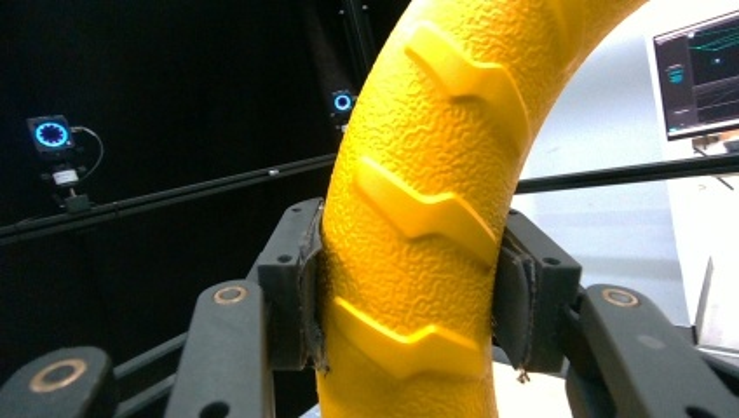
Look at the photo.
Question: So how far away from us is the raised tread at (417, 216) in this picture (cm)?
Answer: roughly 7.3 cm

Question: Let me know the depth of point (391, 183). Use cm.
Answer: roughly 7.4 cm

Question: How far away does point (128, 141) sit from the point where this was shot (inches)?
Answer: roughly 39.8 in

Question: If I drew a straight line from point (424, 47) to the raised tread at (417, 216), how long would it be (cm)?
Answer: roughly 3.2 cm

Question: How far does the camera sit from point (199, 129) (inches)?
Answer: roughly 44.9 in

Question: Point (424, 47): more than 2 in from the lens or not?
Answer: yes

